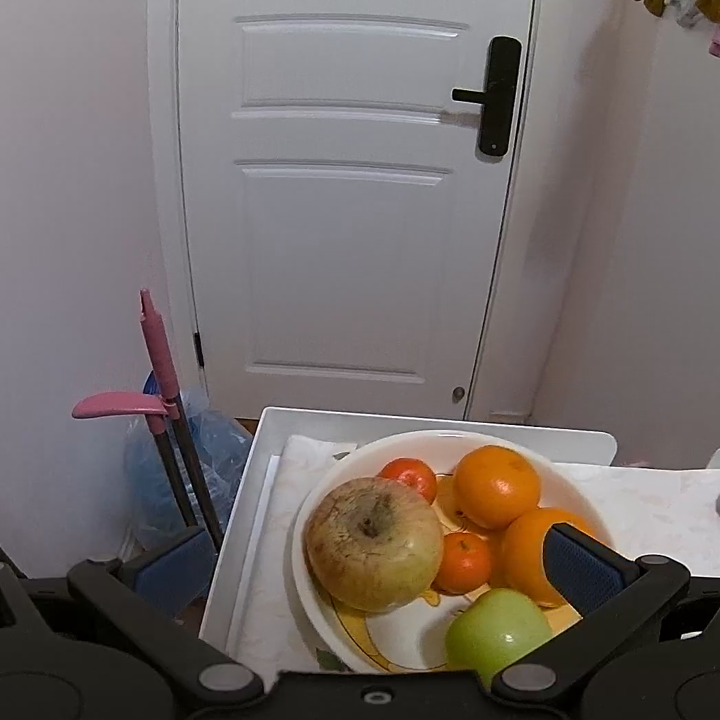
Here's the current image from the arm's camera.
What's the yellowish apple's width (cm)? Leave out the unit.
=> 7.2
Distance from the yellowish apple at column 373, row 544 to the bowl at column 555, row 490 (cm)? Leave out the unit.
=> 15.3
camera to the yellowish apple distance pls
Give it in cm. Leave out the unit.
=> 24.4
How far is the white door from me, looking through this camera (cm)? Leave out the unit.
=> 105.9
